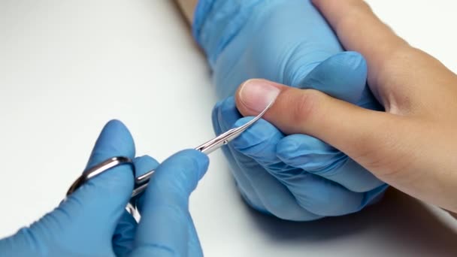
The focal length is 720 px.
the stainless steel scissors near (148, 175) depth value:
0.269 metres
